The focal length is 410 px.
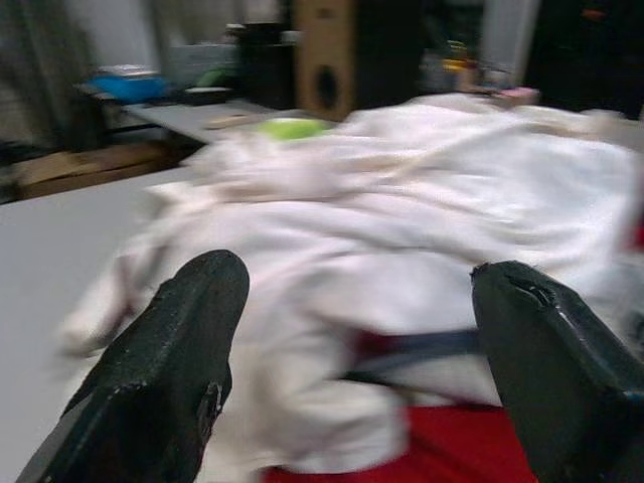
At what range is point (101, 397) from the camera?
0.06 m

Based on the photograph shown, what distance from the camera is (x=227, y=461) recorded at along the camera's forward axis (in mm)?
192

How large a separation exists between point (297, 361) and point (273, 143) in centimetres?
25.3

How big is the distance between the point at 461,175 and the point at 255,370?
17.4 cm

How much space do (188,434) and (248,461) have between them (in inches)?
5.68

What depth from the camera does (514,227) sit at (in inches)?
9.31

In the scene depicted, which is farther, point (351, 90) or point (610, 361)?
point (351, 90)

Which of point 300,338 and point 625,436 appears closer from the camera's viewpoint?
point 625,436

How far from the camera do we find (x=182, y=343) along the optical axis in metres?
0.07

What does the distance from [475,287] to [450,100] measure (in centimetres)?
31.9

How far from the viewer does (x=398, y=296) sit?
20.4cm

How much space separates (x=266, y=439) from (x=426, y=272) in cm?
11.2

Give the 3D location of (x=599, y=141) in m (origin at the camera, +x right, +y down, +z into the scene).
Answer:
(0.210, -0.078, 0.308)

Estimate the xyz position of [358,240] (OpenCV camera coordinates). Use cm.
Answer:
(1.9, -0.1, 21.8)

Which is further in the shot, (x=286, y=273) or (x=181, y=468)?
(x=286, y=273)

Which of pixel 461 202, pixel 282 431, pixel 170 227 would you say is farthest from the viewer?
pixel 170 227

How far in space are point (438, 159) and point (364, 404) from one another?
0.16 meters

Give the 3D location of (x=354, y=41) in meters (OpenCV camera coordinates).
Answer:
(0.072, -0.467, 0.944)

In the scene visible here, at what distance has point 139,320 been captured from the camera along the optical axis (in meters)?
0.07

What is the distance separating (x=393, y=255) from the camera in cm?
21.5

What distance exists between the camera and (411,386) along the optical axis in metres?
0.24

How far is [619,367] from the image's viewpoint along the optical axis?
0.06 meters

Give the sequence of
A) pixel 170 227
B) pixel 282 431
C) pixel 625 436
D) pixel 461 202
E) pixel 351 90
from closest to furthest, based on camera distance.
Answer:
pixel 625 436 → pixel 282 431 → pixel 461 202 → pixel 170 227 → pixel 351 90
